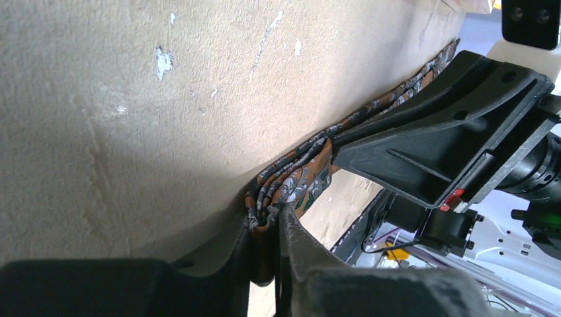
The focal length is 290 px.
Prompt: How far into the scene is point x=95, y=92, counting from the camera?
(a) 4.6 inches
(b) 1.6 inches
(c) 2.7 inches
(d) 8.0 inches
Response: c

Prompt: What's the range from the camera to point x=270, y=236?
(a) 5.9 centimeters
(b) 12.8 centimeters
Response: b

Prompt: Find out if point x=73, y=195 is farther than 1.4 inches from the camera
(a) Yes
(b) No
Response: a

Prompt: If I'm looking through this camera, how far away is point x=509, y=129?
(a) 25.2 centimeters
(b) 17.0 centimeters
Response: b

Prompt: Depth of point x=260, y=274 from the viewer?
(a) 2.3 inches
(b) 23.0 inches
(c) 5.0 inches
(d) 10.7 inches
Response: c

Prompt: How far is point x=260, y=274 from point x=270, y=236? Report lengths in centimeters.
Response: 1.7 centimeters

